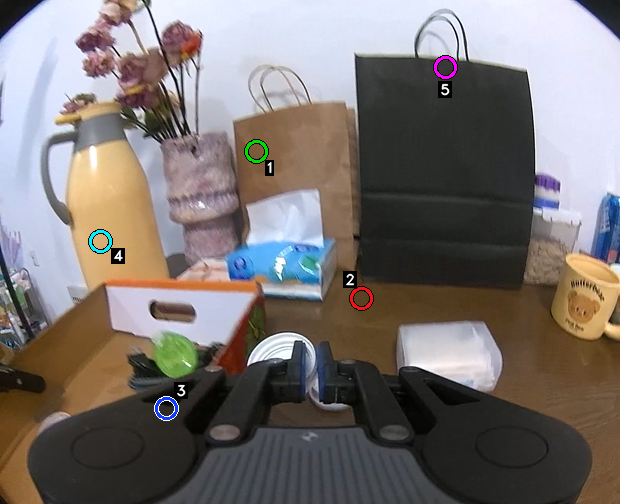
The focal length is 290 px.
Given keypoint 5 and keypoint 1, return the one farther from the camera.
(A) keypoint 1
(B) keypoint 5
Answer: (A) keypoint 1
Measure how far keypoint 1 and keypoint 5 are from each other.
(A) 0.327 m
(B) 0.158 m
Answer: (A) 0.327 m
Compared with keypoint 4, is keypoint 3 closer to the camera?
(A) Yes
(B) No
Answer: (A) Yes
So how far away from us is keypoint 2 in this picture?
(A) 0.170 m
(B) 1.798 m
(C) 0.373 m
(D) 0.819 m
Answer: (C) 0.373 m
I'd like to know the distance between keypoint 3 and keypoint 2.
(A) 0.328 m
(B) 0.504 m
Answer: (A) 0.328 m
